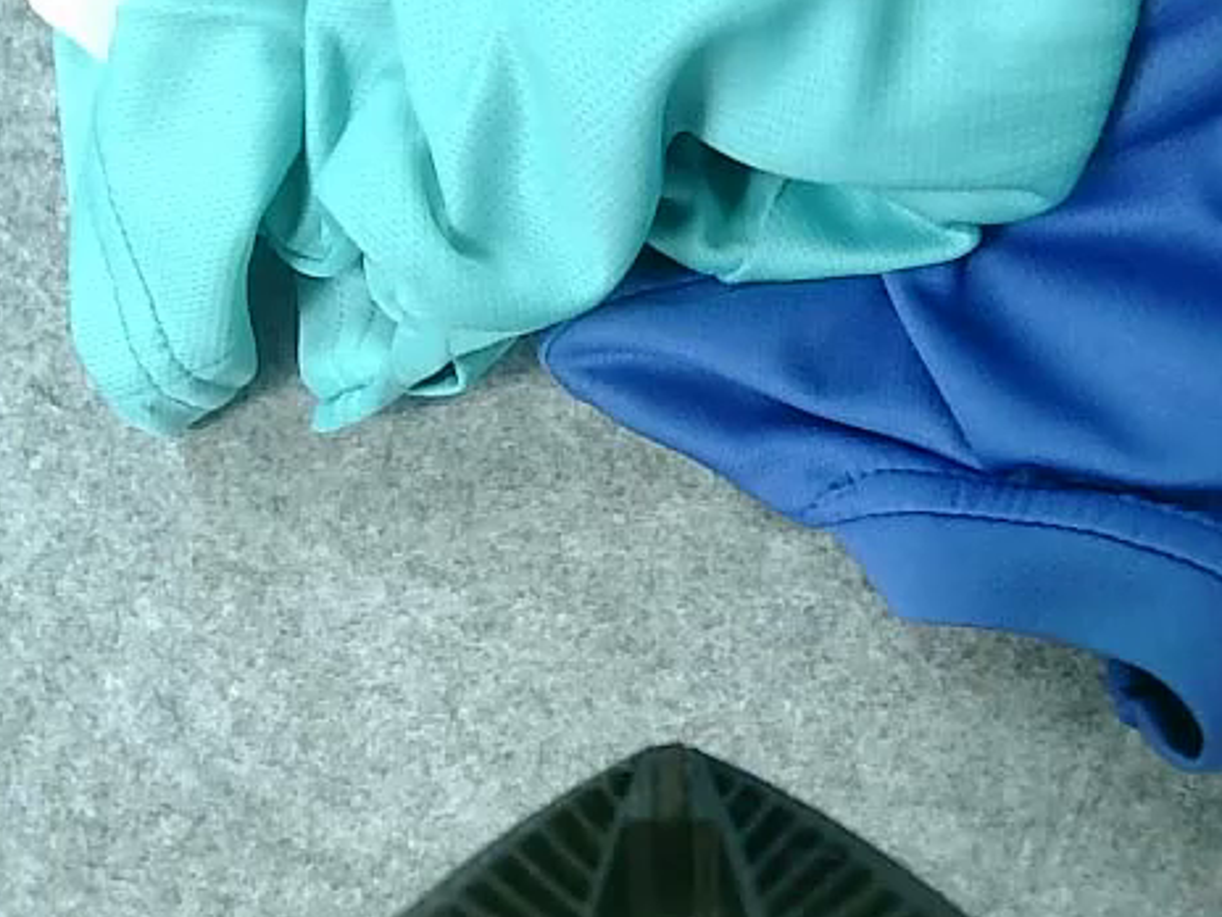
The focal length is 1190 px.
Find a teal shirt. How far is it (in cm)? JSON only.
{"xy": [686, 101], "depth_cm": 16.5}
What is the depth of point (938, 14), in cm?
15.0
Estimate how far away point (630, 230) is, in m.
0.178
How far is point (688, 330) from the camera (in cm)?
20.1
